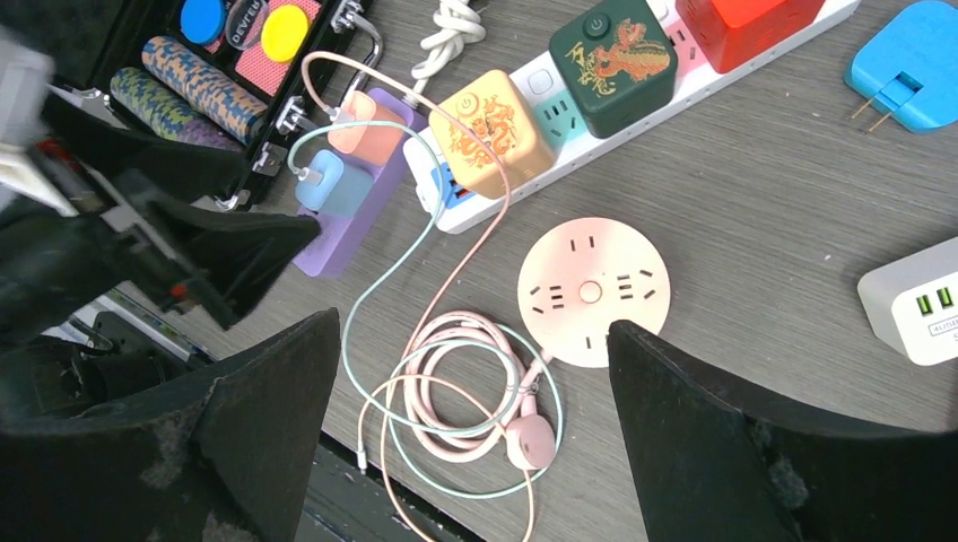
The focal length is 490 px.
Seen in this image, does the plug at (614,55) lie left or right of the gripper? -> Right.
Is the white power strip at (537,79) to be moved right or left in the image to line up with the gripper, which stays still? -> Left.
